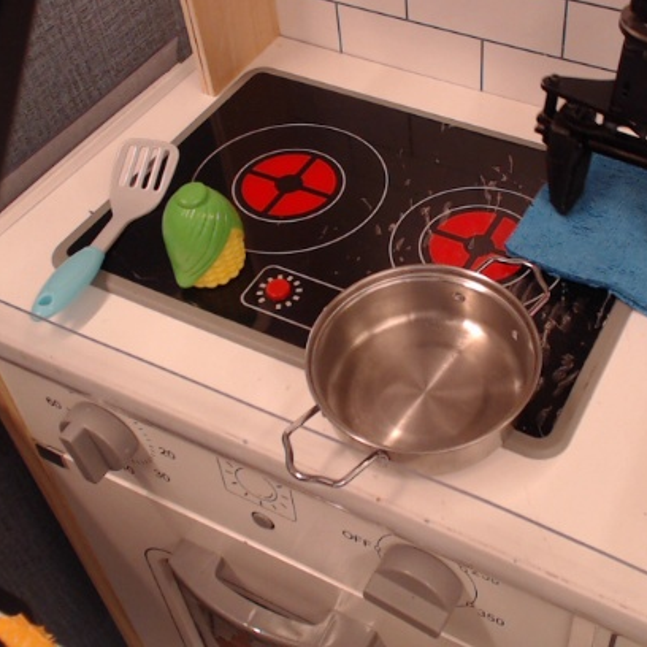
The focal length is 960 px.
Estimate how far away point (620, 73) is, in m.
0.44
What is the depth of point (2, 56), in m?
0.16
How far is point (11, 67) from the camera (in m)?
0.16
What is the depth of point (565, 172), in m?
0.47
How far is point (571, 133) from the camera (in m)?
0.46
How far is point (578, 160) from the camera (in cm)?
48.5
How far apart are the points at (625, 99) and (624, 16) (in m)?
0.04
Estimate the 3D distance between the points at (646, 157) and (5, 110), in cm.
34.0
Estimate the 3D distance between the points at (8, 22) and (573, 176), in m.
0.35
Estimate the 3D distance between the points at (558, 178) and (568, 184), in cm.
0.6
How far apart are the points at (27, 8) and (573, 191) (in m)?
0.36
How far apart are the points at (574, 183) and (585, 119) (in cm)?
3.3
